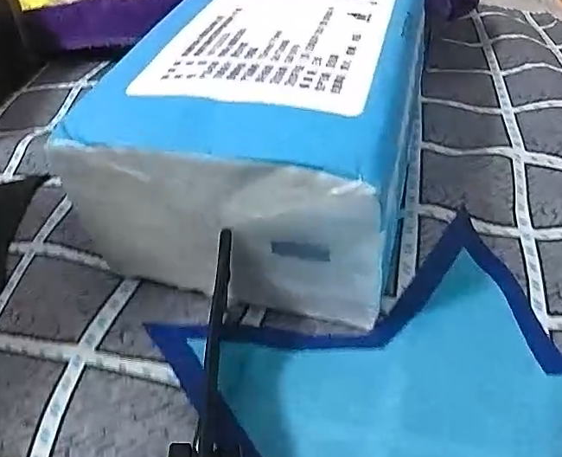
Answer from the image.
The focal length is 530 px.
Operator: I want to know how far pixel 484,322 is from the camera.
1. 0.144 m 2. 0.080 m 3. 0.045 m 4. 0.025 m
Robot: 1. 0.144 m
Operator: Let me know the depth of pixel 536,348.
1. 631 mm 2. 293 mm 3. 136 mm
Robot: 3. 136 mm
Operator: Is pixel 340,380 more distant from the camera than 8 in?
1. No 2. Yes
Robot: 1. No
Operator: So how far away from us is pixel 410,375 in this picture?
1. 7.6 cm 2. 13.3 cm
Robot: 2. 13.3 cm
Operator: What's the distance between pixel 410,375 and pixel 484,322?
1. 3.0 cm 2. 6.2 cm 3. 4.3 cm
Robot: 1. 3.0 cm
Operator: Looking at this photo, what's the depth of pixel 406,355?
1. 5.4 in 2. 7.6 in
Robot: 1. 5.4 in
